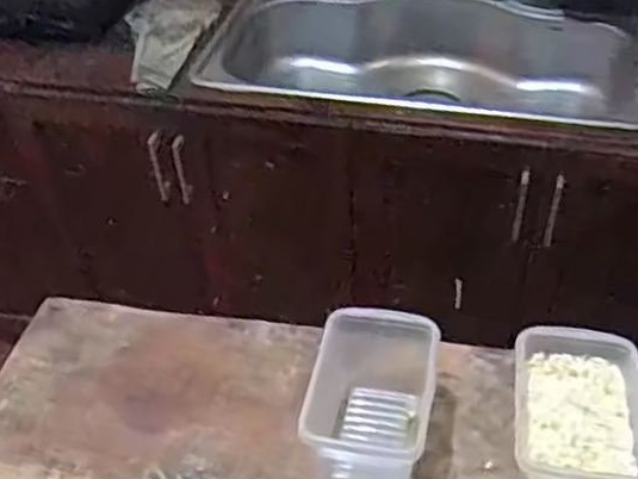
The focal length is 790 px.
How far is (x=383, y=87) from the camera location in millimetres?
1849

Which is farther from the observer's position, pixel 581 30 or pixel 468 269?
pixel 581 30

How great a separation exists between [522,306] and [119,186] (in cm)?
80.3

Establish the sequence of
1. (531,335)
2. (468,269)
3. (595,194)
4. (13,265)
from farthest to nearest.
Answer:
(13,265), (468,269), (595,194), (531,335)

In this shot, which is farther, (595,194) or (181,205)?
(181,205)

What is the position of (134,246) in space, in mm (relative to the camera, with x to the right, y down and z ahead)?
(-375, 14, 1614)

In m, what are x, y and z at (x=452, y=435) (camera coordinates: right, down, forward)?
(0.126, 0.186, 0.739)

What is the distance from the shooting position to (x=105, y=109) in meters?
1.50

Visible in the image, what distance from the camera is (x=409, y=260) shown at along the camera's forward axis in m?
1.51

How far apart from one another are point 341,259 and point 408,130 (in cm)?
29.5

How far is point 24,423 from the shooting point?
0.79m

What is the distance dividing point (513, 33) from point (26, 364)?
127.4 cm

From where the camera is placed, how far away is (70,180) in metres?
1.56

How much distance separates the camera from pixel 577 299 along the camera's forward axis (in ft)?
4.60

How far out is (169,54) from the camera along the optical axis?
152.4cm

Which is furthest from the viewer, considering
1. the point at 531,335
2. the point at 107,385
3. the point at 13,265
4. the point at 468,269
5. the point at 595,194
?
the point at 13,265

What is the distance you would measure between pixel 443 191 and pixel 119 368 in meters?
0.78

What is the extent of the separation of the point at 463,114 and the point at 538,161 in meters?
0.15

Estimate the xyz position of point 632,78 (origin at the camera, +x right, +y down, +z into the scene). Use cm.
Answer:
(63.7, -32.8, 158.7)

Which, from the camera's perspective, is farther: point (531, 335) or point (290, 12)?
point (290, 12)

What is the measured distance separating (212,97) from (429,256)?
19.92 inches

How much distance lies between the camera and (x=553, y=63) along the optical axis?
66.35 inches

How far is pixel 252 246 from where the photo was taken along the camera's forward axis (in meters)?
1.59
